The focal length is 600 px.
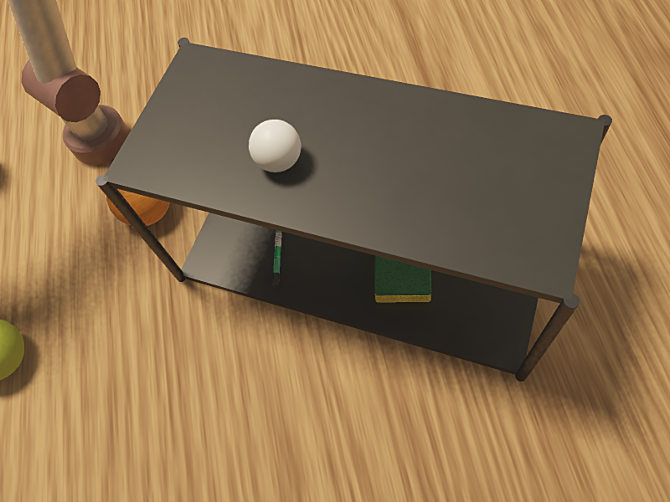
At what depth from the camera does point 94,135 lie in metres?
0.769

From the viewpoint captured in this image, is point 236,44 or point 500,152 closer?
point 500,152

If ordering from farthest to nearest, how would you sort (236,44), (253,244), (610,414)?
(236,44) → (253,244) → (610,414)

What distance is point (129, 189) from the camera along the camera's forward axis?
0.519 meters

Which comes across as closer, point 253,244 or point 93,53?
point 253,244

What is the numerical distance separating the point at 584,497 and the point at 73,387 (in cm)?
54.0

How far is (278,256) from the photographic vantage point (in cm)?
68.8

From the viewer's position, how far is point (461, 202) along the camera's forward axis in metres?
0.474

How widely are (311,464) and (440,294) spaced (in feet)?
0.736

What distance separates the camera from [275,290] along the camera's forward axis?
2.220 ft

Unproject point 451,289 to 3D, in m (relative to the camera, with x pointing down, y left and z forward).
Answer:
(0.043, -0.129, 0.655)

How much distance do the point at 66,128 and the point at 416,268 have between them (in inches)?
19.64

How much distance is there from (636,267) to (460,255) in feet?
1.020

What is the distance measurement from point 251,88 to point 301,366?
293 mm

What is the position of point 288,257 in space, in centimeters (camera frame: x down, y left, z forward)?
(0.7, 5.4, 69.4)

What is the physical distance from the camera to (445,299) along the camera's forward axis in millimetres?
651

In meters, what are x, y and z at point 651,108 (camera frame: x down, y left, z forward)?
(-0.179, -0.397, 0.746)

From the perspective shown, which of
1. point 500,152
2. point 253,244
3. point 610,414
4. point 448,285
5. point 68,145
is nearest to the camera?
point 500,152

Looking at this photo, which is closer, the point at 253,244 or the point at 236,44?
the point at 253,244

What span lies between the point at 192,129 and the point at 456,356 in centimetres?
35.2

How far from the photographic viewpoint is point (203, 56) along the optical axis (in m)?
0.575

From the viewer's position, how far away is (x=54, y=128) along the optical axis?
834 millimetres

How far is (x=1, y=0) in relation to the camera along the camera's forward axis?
97.1cm
